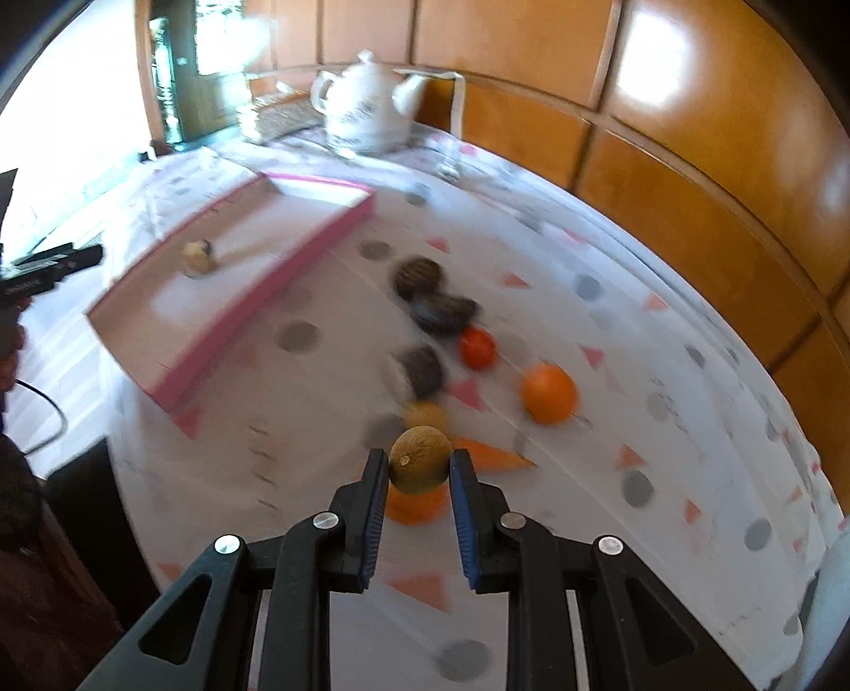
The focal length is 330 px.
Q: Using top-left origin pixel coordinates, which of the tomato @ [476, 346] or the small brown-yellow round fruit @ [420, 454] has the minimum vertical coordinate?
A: the tomato
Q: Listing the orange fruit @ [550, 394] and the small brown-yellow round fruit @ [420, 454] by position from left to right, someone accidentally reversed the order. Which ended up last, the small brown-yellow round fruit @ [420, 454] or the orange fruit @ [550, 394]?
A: the small brown-yellow round fruit
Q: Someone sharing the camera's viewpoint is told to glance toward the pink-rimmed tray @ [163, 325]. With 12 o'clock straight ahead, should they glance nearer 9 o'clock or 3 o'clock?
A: 9 o'clock
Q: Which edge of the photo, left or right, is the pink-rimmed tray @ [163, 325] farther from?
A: right
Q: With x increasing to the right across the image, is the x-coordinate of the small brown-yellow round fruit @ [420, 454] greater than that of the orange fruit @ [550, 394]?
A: no
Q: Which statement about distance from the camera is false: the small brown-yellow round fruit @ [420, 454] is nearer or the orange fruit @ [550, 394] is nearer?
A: the orange fruit is nearer
